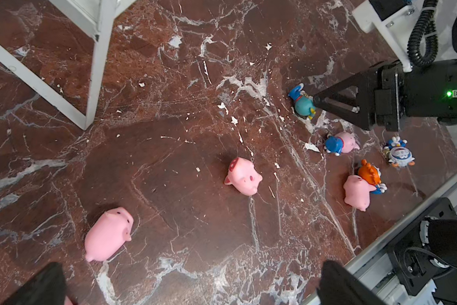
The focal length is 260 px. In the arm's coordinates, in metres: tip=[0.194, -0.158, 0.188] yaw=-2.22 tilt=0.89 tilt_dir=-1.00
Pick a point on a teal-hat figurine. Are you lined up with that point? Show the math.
Teal-hat figurine: at (303, 104)
Going straight down, the gripper lands at: (118, 250)
Gap right in the picture: about 0.250 m
Gap up in the picture: about 0.176 m
Picture right, in the arm's axes = (cos(yaw), sin(yaw)) = (cos(-2.22), sin(-2.22)) = (-0.605, -0.797)
Picture up, in the arm's axes = (-sin(yaw), cos(yaw)) = (0.797, -0.605)
Move = gap right * picture right + gap up * picture up = 0.250 * (-0.605, -0.797) + 0.176 * (0.797, -0.605) = (-0.011, -0.306) m
Goal = tip + move = (0.194, -0.158) + (-0.011, -0.306) = (0.183, -0.464) m
Length of the move = sqrt((-0.011)^2 + (-0.306)^2) = 0.306 m
Lined up (within 0.02 m)? 0.306 >= 0.02, so no
